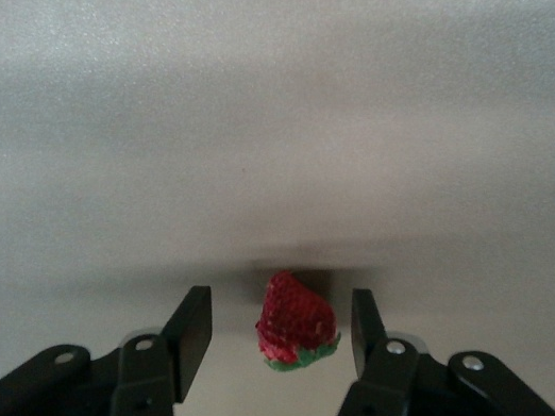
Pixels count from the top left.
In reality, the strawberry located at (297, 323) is 3 cm wide.
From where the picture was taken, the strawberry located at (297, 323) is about 15 cm away.
